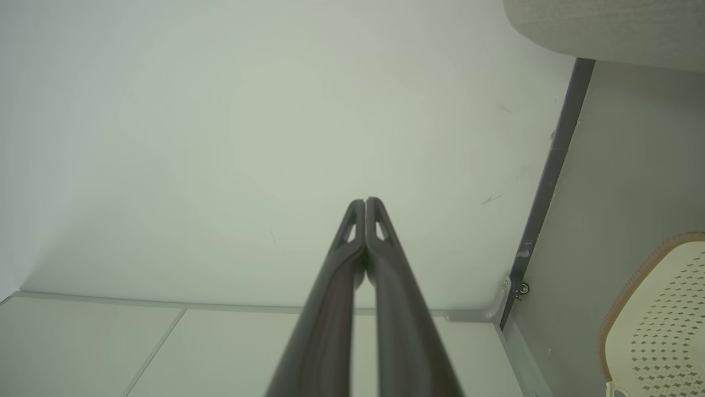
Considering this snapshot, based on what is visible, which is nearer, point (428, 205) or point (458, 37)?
point (458, 37)

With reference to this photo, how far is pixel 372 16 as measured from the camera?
23.71 inches

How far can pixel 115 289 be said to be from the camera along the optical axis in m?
1.085

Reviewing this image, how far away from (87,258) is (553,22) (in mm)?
1479

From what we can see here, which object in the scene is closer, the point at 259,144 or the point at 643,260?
the point at 643,260

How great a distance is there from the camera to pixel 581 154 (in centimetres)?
66.3

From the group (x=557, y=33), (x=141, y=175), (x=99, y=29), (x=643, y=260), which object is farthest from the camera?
(x=141, y=175)

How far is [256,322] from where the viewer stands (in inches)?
39.91

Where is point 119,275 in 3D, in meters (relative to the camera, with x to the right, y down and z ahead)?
(-0.904, 0.309, 1.043)

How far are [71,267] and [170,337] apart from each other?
529 mm

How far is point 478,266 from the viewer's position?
94.1cm

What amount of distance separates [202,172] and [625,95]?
3.434ft

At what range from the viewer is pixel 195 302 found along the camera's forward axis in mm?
1083

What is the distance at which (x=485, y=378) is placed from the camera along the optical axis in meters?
0.832

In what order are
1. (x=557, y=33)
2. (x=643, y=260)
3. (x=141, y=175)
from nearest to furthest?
(x=557, y=33) → (x=643, y=260) → (x=141, y=175)

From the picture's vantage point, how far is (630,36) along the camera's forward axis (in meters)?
0.206

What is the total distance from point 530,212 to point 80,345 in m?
1.571

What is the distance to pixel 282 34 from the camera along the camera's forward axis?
62.4cm

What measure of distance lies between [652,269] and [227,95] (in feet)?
2.883

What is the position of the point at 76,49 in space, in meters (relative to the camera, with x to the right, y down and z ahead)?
(-0.682, -0.367, 0.641)

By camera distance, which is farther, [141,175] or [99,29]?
[141,175]

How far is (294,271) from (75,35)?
0.888 m

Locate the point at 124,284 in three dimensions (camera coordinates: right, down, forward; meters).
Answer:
(-0.902, 0.348, 1.064)
